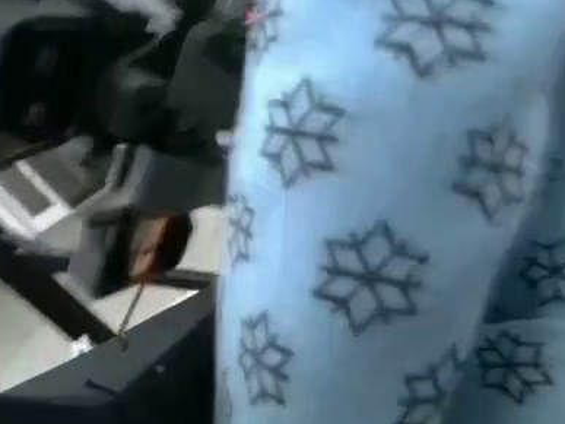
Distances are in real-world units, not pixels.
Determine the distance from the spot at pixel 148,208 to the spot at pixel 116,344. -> 114 mm
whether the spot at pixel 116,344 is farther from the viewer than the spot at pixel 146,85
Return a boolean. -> false
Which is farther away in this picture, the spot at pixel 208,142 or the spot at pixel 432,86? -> the spot at pixel 208,142
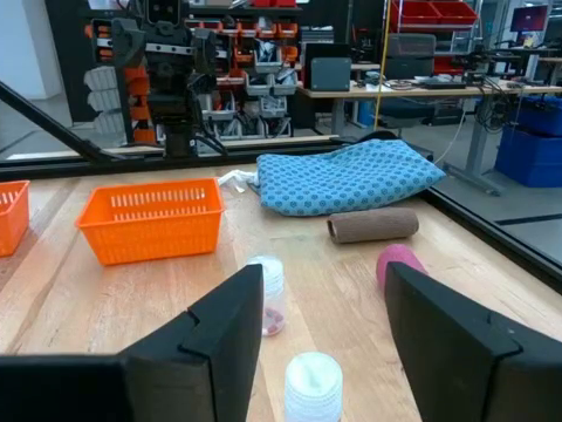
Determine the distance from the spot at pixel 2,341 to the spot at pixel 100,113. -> 2610 mm
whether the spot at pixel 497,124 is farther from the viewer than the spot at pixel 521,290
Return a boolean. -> true
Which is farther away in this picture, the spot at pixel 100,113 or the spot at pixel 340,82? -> the spot at pixel 100,113
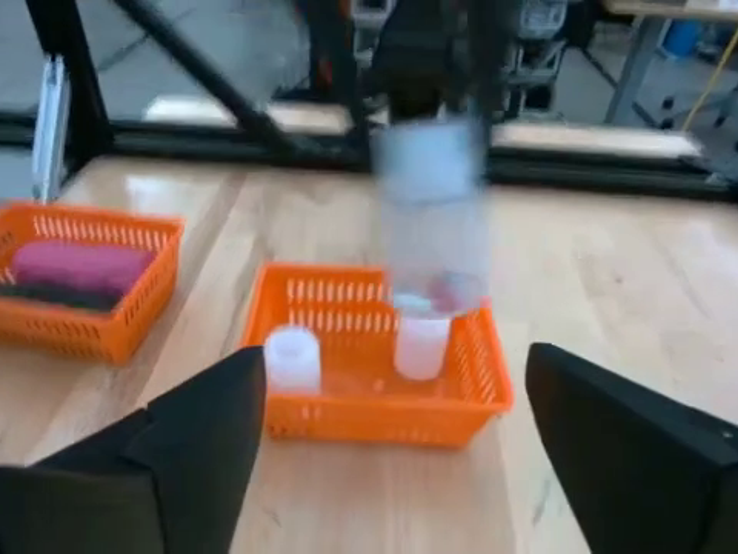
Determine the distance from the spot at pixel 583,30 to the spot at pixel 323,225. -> 3826 mm
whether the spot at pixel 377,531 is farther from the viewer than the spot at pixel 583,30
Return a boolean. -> false
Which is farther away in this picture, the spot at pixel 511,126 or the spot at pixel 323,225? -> the spot at pixel 511,126
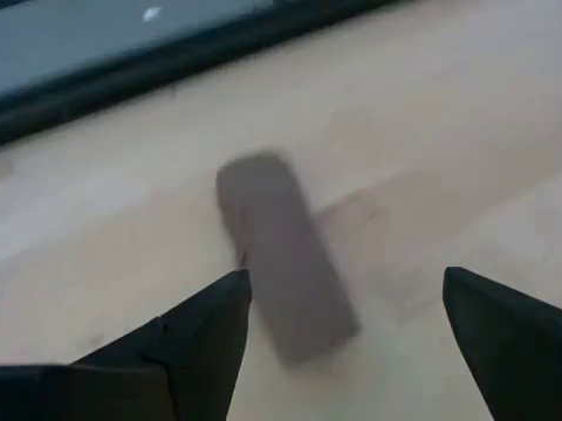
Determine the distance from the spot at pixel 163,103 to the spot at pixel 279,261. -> 125 mm
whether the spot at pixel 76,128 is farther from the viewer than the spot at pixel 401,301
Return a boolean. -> true
